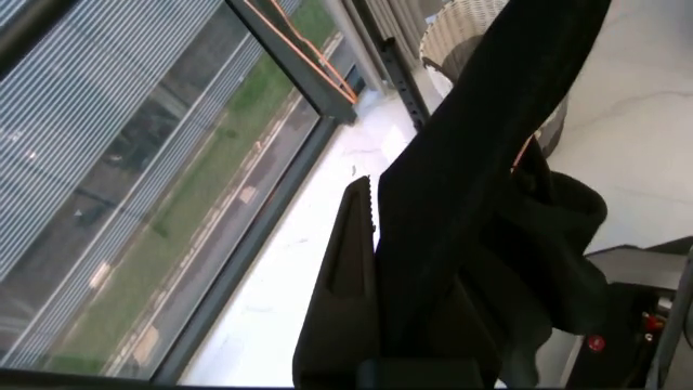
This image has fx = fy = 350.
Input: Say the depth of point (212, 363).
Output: That's 1.508 meters.
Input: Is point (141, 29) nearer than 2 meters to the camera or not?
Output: Yes.
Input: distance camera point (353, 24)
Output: About 1.388 meters from the camera.
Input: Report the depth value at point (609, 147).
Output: Roughly 1.115 meters from the viewpoint.
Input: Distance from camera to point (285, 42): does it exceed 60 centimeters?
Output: Yes.
